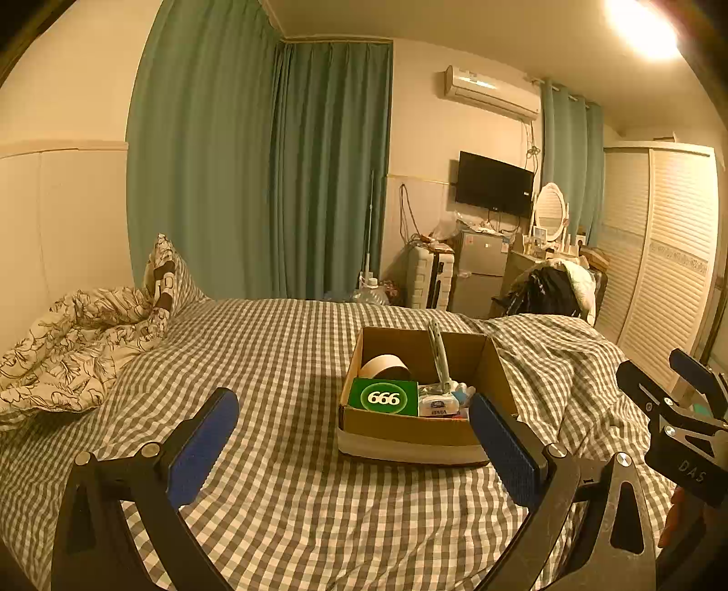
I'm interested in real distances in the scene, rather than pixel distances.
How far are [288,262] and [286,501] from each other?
2214 mm

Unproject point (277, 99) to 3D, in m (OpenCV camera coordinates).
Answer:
(-0.620, -1.728, 1.741)

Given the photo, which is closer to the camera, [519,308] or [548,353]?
[548,353]

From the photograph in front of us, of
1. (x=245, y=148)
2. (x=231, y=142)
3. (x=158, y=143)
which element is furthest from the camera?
(x=245, y=148)

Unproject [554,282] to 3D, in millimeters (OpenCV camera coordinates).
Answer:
(1027, -153, 1166)

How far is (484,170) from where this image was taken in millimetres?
1902

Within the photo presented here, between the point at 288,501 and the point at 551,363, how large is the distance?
58.2 cm

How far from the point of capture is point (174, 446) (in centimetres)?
6.6

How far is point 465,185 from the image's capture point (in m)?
1.975

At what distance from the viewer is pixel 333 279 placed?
237.5 centimetres

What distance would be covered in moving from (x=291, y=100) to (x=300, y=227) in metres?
1.137

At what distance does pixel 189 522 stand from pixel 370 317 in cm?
58.5

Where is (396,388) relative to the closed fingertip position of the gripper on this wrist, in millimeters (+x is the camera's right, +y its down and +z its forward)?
(57, 68, 235)

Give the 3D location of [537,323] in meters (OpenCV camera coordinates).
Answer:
(0.536, 0.032, 0.695)

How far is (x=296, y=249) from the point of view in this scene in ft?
7.542

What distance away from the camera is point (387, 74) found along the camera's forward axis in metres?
1.691

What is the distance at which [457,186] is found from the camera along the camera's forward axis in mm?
1987

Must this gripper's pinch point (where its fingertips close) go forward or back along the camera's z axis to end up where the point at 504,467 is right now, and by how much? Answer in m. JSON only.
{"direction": "back", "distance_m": 0.054}

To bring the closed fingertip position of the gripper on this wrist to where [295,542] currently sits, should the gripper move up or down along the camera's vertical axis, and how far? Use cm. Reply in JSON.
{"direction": "down", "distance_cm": 22.0}

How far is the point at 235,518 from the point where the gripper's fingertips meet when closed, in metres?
0.239

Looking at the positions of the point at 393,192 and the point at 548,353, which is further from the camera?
the point at 393,192

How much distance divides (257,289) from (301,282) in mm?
488

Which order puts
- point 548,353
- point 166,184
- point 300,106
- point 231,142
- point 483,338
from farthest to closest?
point 300,106 → point 231,142 → point 166,184 → point 548,353 → point 483,338

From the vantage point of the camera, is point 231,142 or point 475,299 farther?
point 475,299

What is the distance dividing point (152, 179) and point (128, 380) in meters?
0.765

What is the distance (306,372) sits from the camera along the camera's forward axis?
49.8 cm

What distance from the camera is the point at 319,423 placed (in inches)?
15.73
